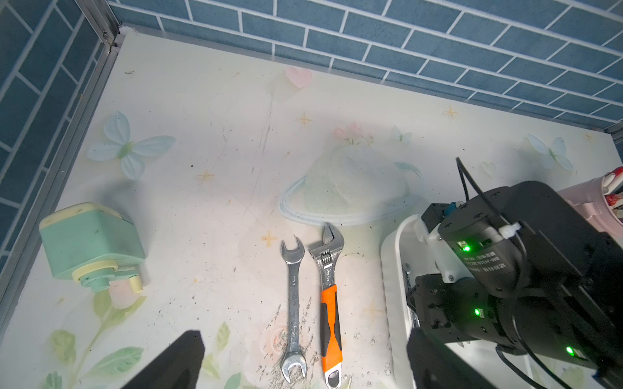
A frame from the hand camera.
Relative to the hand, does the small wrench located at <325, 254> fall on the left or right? Right.
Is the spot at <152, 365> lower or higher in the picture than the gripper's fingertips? Lower.
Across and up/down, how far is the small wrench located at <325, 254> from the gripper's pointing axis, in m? Right by 0.031 m and down by 0.119 m.
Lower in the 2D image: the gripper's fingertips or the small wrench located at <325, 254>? The gripper's fingertips.
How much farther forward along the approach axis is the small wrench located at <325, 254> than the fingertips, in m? 0.199 m.
